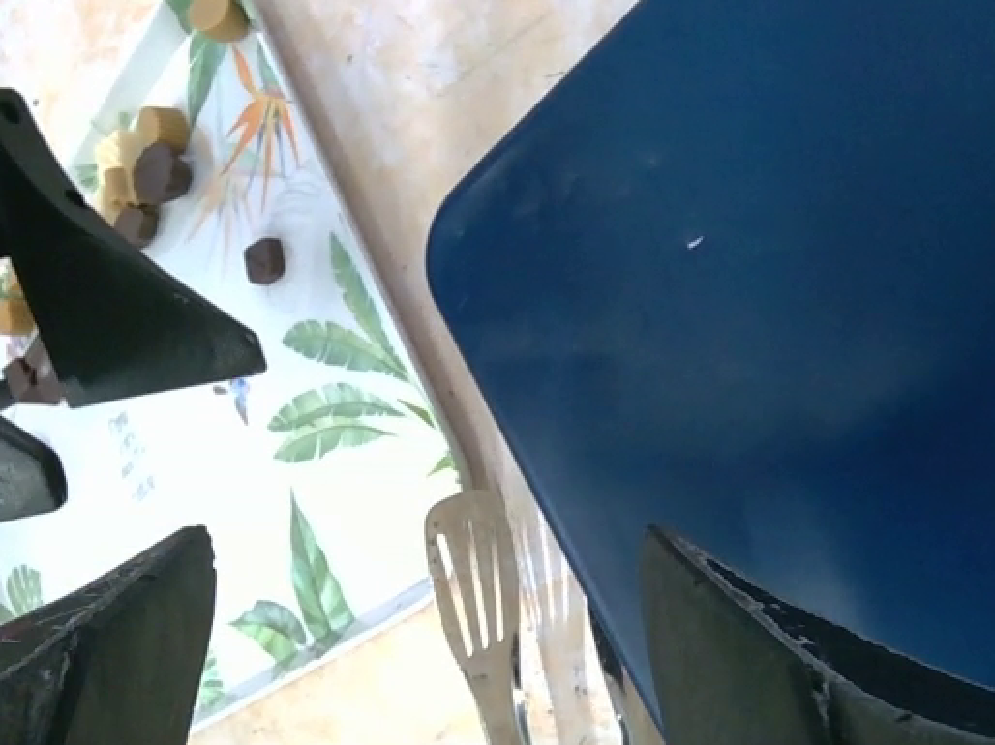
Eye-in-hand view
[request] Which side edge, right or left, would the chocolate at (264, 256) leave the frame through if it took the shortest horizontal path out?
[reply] left
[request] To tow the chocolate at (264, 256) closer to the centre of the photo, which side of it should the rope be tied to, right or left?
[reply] right
